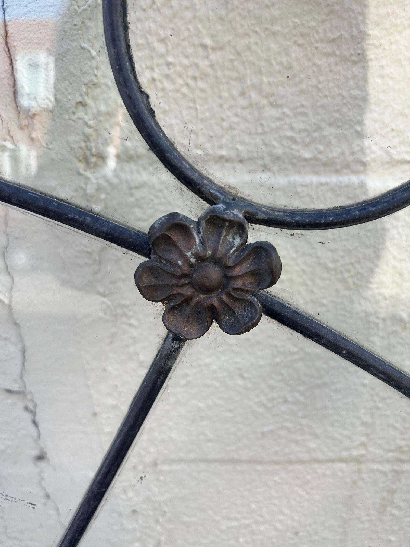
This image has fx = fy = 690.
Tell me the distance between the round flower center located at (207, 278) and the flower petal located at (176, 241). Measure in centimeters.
They're about 2.4 centimetres apart.
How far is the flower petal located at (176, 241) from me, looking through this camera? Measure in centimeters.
The depth is 34.5 centimetres.
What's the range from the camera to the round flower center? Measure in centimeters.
Estimated at 34.5 centimetres.
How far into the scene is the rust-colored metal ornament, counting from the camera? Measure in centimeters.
34.5 centimetres.
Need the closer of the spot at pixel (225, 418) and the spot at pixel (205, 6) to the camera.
It's the spot at pixel (205, 6).
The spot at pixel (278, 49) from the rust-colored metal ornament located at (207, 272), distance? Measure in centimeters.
approx 13.6 centimetres
